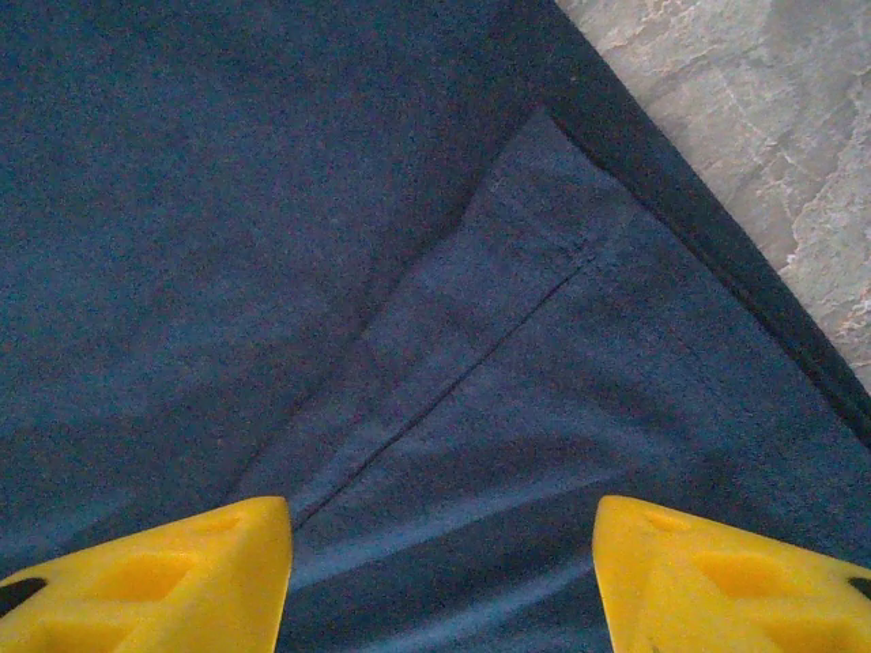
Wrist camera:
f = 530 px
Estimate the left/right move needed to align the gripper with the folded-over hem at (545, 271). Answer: right 0.029 m
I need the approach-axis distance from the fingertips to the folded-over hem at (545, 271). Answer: 0.072 m
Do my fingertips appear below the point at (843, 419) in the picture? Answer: yes
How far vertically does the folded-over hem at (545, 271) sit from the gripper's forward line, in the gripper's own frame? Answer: up 0.020 m
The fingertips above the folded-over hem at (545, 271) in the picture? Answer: no
